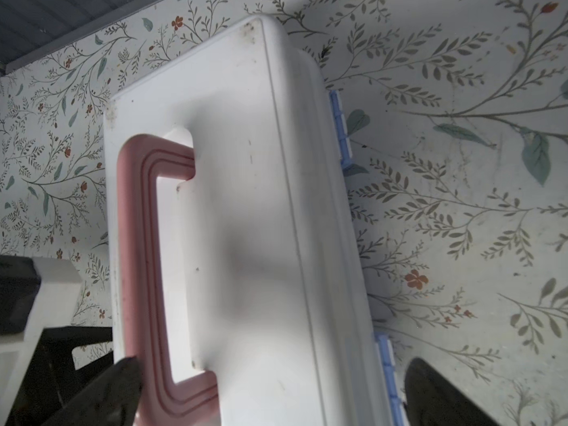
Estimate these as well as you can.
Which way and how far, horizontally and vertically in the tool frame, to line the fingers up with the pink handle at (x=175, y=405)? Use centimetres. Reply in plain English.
Aligning the claw with the pink handle at (x=175, y=405) in the gripper frame takes 3.9 cm to the left and 2.6 cm down.
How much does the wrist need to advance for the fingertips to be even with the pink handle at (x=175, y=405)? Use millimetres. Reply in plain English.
Only counting the approach direction, the pink handle at (x=175, y=405) is forward of the fingertip plane by 6 mm.
